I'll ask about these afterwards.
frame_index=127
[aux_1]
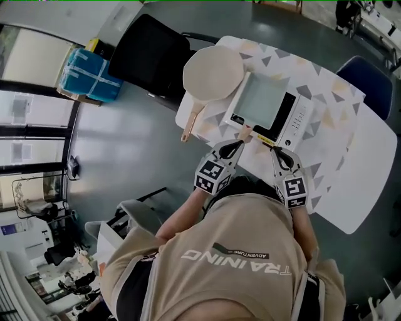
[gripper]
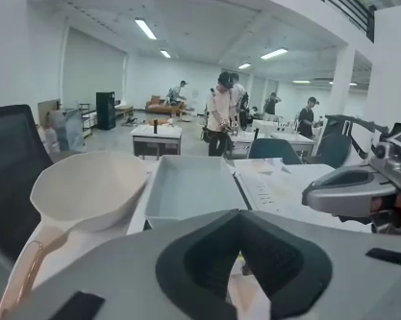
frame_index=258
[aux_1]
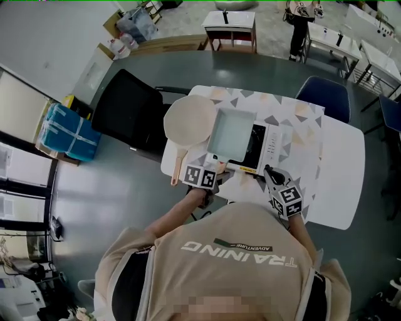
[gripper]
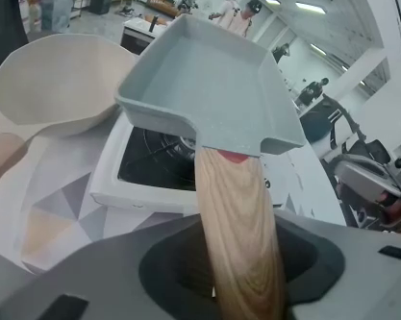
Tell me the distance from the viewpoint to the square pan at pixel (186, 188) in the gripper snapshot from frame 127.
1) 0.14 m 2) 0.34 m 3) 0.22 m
2
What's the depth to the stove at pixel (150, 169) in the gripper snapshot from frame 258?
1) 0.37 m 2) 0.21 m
2
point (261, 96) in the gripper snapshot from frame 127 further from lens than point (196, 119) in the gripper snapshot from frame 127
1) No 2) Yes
1
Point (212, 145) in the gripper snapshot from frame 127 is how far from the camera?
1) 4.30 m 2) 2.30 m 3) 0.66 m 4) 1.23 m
2
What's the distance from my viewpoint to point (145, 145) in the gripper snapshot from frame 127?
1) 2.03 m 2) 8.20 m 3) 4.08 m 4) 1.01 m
1
